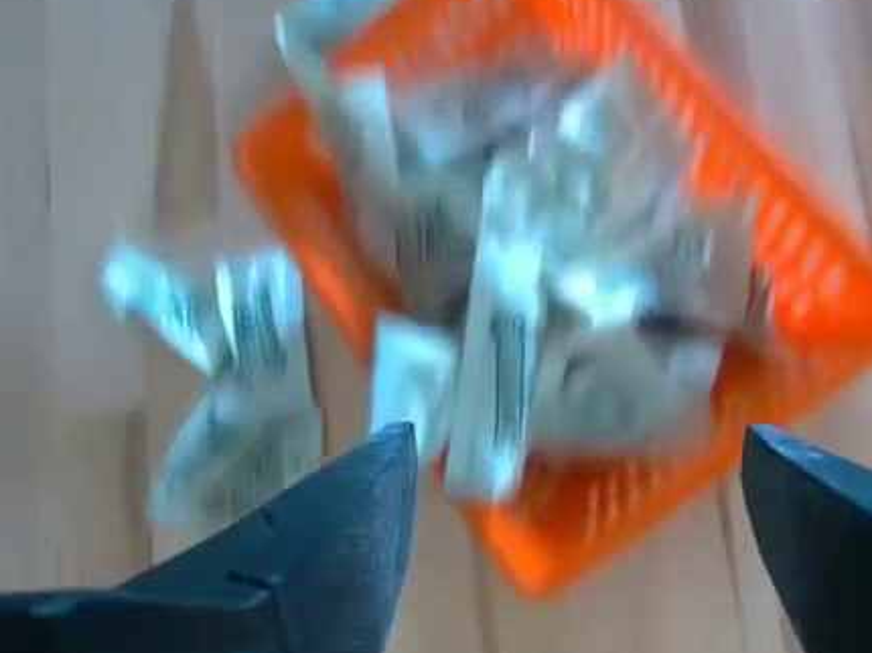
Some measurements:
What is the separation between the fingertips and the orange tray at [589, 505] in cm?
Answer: 8.0cm
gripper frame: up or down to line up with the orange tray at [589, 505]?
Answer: down
